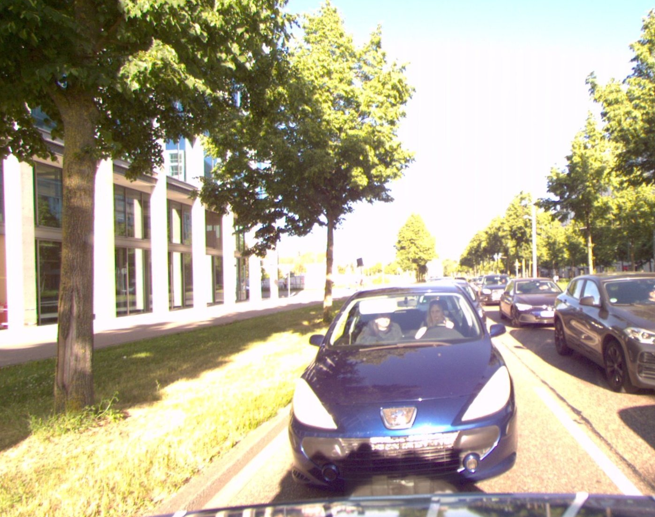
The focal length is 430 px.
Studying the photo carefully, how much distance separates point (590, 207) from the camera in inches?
814

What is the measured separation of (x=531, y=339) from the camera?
9843 millimetres

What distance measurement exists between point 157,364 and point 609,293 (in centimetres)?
856

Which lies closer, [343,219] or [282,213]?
[282,213]

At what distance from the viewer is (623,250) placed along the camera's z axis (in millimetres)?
62098

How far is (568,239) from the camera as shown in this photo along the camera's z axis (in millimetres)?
55620

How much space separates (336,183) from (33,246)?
11262 mm

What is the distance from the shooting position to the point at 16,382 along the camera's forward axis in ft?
29.0

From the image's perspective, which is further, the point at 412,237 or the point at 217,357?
the point at 412,237

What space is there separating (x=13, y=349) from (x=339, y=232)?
9047 mm

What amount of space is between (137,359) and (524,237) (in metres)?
37.5

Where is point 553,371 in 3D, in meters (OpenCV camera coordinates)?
(3.81, 1.91, 6.48)

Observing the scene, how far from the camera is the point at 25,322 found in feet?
59.3

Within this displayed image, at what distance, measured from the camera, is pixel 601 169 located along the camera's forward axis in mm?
19692

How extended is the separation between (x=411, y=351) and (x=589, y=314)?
2849 millimetres

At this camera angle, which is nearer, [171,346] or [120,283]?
[171,346]

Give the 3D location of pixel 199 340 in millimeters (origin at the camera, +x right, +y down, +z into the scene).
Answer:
(-3317, 2297, 13083)

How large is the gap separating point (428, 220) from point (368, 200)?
48974 millimetres

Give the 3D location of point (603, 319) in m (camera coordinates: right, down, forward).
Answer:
(3.80, 0.84, 5.17)

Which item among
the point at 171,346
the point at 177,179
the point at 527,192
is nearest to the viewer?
the point at 171,346

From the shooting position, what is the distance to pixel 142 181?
323 inches

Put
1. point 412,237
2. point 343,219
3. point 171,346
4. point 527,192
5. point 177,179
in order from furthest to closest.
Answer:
point 412,237, point 527,192, point 177,179, point 343,219, point 171,346

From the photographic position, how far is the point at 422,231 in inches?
2076
